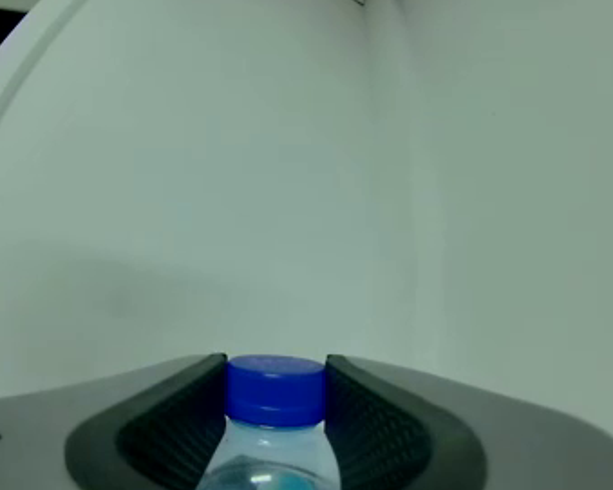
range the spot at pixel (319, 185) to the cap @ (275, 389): 0.60 metres.
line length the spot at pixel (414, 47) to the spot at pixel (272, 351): 0.99 metres.
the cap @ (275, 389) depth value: 0.09 metres.
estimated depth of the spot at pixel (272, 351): 0.53 metres.
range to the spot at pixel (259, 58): 0.64 metres.
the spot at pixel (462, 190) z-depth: 0.57 metres.
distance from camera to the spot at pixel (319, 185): 0.65 metres.
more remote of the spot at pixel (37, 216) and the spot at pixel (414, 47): The spot at pixel (414, 47).
